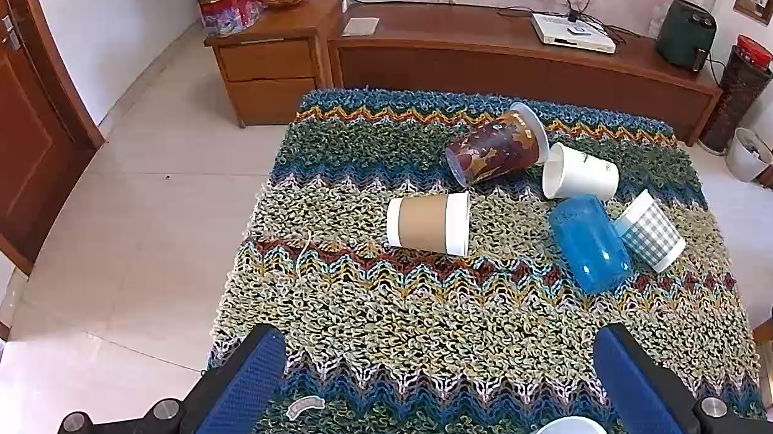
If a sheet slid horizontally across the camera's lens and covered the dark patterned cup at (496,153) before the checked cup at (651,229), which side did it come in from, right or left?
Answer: Left.
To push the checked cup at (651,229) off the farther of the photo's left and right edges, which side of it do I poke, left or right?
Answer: Right.
